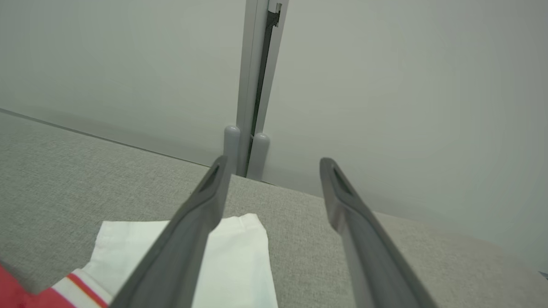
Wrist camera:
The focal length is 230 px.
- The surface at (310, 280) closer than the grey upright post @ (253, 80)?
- Yes.
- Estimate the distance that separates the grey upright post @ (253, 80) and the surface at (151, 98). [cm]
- 24.6 cm.
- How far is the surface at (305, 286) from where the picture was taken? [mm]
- 186 mm.
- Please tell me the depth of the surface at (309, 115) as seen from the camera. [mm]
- 458 mm.
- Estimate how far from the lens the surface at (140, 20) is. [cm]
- 39.7 cm.
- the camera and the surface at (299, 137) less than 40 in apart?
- Yes.
